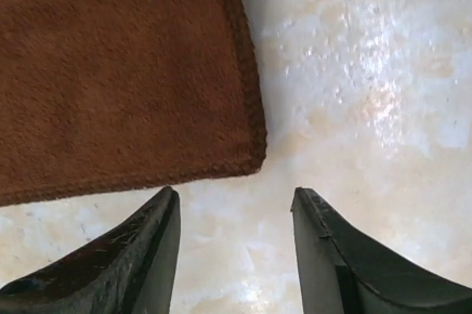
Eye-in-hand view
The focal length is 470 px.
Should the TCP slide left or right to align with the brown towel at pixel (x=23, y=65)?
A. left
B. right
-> A. left
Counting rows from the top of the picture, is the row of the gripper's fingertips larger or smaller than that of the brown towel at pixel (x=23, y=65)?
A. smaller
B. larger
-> B. larger
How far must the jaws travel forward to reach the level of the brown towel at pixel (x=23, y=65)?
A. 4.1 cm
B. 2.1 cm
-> A. 4.1 cm
